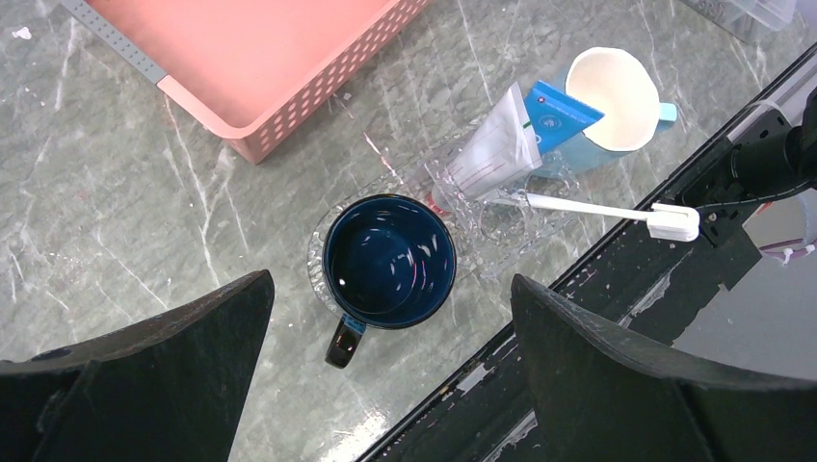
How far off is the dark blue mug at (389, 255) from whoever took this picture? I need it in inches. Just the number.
13.7

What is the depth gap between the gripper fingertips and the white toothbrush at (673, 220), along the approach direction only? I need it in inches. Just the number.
3.6

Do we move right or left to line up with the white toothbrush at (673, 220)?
right

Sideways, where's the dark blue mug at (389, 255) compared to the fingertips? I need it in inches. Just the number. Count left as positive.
+0.4

